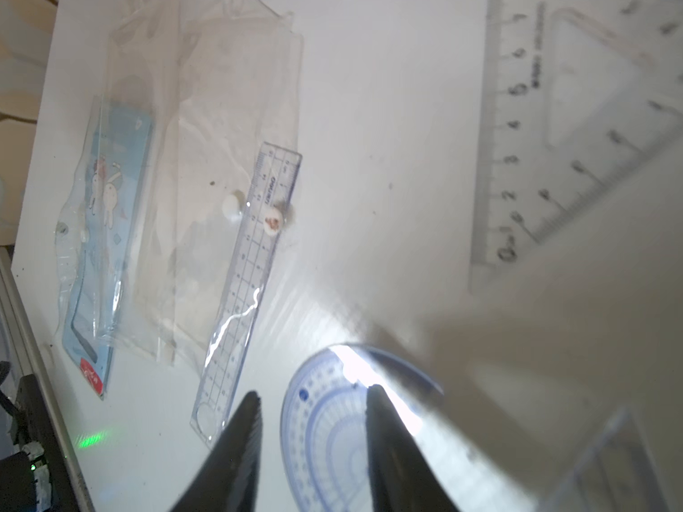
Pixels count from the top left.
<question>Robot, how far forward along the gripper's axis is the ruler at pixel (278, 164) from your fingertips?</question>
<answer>The fingertips would draw even with the ruler at pixel (278, 164) after a forward move of 8.1 cm.</answer>
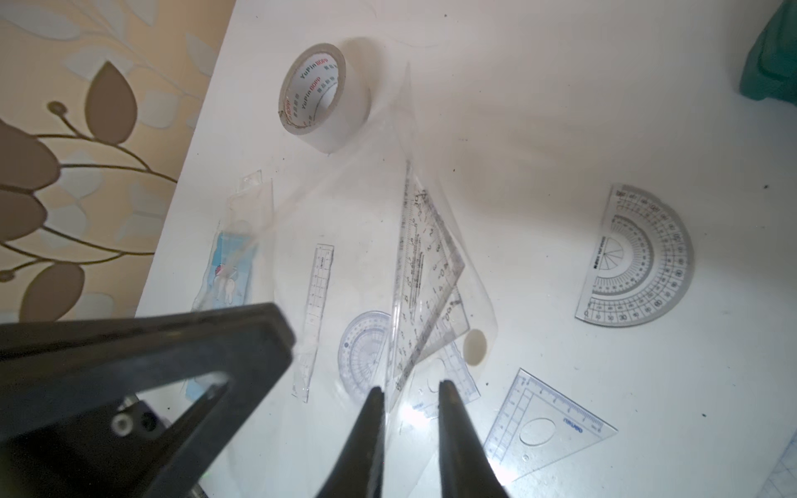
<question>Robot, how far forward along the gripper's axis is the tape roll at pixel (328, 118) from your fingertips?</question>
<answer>The fingertips would draw even with the tape roll at pixel (328, 118) after a forward move of 24.4 cm.</answer>
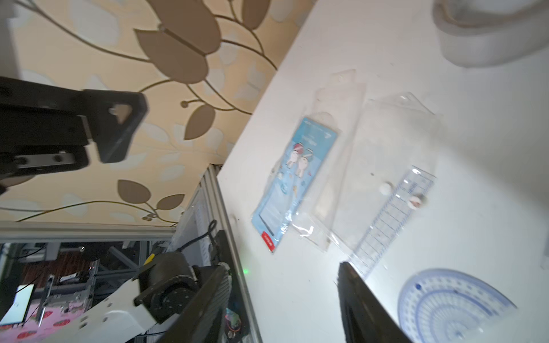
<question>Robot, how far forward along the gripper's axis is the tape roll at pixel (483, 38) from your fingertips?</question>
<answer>The fingertips would draw even with the tape roll at pixel (483, 38) after a forward move of 13.6 cm.</answer>
